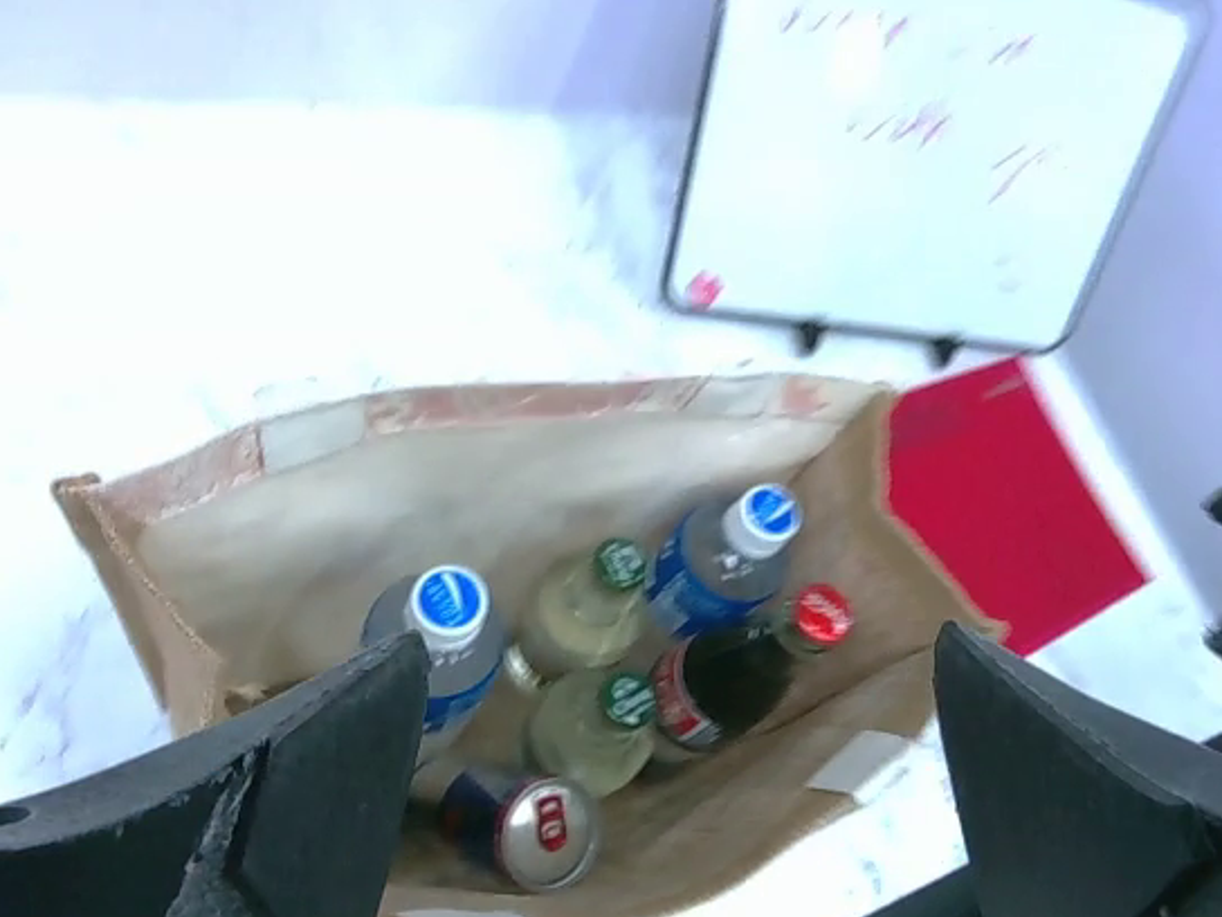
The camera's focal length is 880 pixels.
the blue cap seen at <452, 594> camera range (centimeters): 34.9
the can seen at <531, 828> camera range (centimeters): 39.4
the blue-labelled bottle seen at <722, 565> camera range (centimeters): 44.6
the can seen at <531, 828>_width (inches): 1.8
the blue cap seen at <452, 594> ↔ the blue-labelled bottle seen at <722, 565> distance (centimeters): 14.7
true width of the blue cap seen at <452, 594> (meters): 0.030
